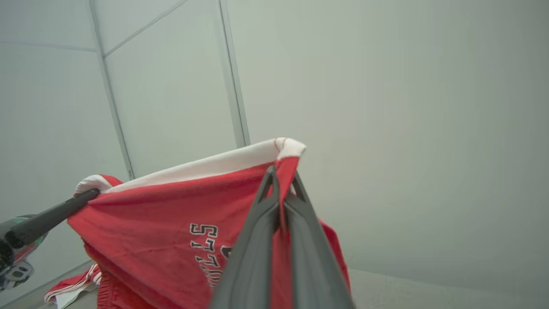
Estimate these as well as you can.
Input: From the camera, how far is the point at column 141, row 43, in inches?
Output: 27.1 inches
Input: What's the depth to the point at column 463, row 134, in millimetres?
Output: 349 millimetres
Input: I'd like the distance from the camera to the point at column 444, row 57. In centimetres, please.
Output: 33.8 centimetres
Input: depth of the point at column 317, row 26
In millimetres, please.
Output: 421 millimetres
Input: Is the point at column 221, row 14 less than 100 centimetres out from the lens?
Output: yes
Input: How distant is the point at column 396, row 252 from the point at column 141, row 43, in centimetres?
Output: 93.9 centimetres
